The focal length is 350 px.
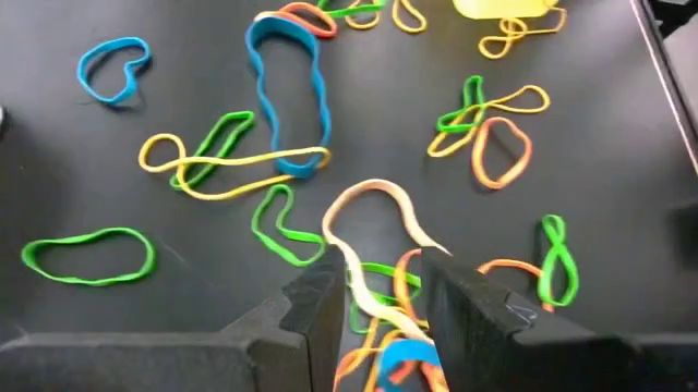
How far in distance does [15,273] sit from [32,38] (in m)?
0.193

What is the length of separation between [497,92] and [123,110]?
32.3 centimetres

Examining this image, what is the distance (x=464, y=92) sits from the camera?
0.327 meters

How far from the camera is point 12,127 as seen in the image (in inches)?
9.91

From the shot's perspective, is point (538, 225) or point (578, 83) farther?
point (578, 83)

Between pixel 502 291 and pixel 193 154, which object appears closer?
pixel 502 291

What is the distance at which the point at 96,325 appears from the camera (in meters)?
0.213

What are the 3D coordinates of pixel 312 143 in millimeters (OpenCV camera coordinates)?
(-32, -45, 283)

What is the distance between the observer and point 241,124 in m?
0.276

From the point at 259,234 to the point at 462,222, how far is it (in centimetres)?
15.5

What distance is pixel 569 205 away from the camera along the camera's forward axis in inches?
11.77

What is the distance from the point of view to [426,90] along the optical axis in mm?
322

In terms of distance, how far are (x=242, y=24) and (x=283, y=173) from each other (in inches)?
6.12

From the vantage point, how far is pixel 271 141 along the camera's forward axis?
0.279 m

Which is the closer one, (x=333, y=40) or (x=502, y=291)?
(x=502, y=291)

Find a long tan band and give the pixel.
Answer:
(375, 245)

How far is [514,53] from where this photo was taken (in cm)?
35.8

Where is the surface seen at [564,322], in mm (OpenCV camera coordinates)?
(38, 22, 63)
